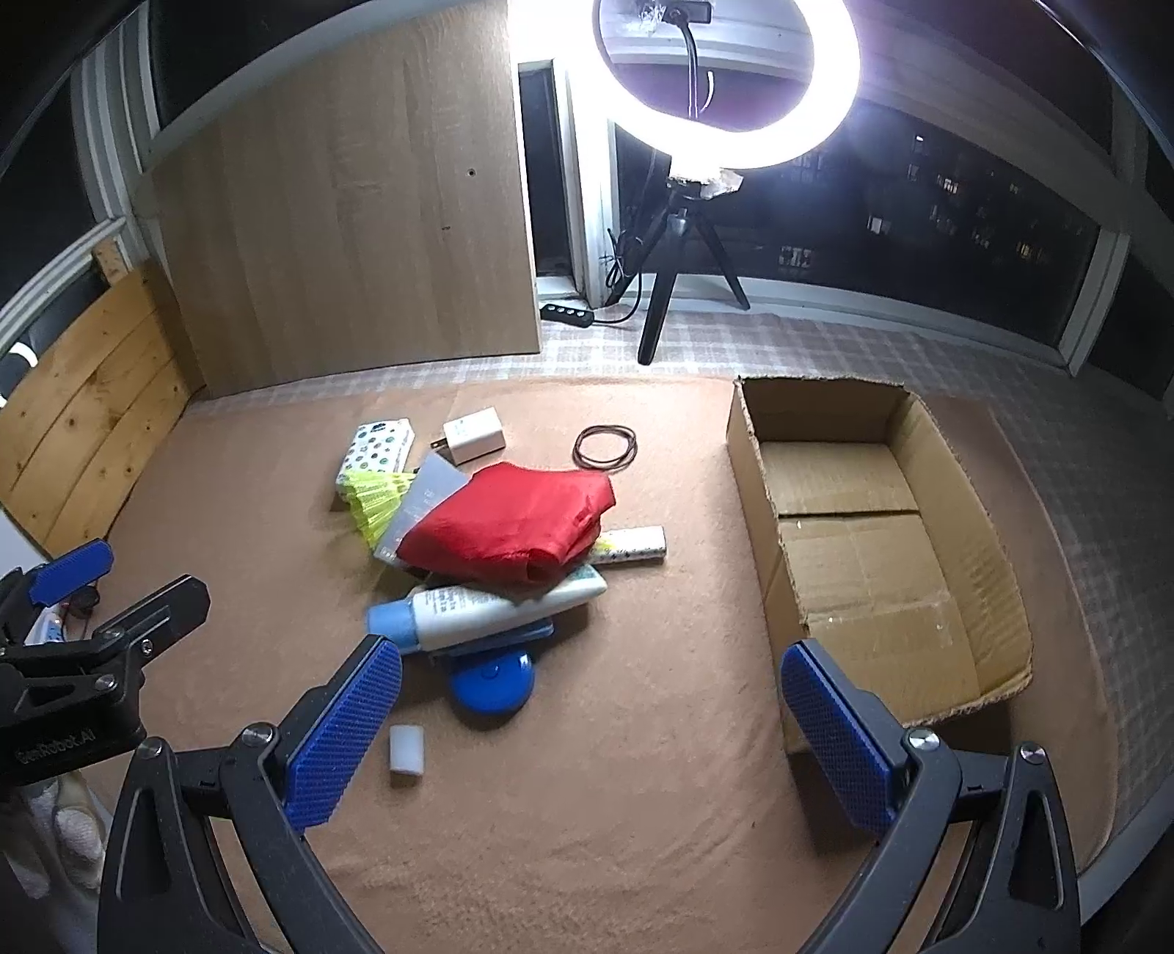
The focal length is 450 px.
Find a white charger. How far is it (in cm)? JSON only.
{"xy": [475, 435], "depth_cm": 36.1}
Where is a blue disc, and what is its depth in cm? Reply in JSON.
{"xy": [491, 684], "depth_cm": 24.4}
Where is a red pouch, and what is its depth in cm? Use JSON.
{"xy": [515, 525], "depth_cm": 27.0}
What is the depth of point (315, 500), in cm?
36.4
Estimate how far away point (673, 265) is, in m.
0.396
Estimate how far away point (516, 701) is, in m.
0.240
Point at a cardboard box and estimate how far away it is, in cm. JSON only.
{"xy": [874, 541], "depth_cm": 28.9}
